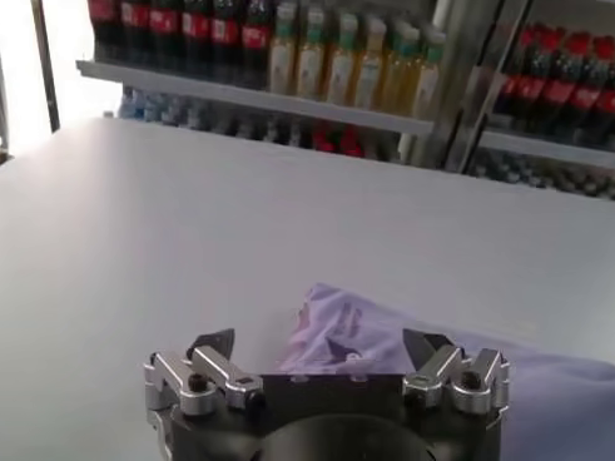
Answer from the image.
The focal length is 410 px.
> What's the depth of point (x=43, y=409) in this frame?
203 millimetres.
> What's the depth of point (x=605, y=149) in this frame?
1069 millimetres.
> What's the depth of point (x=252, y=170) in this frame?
468 millimetres.
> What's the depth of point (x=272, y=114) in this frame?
1239 millimetres.
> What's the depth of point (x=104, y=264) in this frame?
301 millimetres.
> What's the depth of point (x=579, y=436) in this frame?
235 millimetres.
